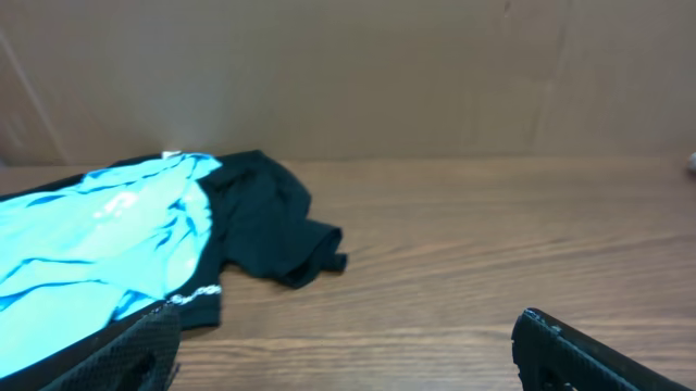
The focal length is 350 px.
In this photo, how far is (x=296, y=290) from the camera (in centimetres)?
34.2

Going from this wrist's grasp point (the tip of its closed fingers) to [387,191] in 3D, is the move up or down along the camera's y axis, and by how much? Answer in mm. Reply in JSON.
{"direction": "up", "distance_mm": 41}

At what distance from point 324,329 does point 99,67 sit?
509 millimetres

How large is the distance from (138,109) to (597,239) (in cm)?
67.1

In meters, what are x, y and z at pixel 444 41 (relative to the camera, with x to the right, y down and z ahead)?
(0.143, -0.234, 0.529)

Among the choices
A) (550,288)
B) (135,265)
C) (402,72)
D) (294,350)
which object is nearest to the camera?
(294,350)

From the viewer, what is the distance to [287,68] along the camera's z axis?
1.758 feet

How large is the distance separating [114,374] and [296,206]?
0.385m

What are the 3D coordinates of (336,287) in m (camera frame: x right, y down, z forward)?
(-0.012, 0.089, 0.347)

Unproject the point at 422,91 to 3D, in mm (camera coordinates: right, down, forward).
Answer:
(118, -170, 568)

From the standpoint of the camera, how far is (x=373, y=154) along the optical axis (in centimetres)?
62.3

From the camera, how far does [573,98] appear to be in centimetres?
59.1

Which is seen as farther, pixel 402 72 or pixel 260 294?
pixel 402 72

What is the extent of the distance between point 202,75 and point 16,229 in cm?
30.1

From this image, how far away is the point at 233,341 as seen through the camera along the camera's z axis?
29.0 cm

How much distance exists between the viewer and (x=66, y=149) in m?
0.582

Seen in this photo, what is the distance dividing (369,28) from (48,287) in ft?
1.571

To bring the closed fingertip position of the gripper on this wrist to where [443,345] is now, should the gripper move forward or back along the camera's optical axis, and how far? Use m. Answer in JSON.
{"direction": "forward", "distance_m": 0.193}

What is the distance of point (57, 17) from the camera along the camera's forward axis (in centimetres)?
47.7

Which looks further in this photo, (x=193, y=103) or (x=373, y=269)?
(x=193, y=103)

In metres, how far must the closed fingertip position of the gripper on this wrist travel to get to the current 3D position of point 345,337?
0.217

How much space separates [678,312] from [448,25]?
437 millimetres

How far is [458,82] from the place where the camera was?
56.3cm

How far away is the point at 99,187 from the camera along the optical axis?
1.568 ft

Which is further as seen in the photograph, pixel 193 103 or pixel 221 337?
pixel 193 103

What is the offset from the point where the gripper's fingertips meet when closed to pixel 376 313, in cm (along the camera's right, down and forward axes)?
(2.6, 7.1, 22.3)

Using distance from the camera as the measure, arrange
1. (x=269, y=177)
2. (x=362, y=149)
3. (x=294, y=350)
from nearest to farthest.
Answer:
(x=294, y=350) → (x=269, y=177) → (x=362, y=149)
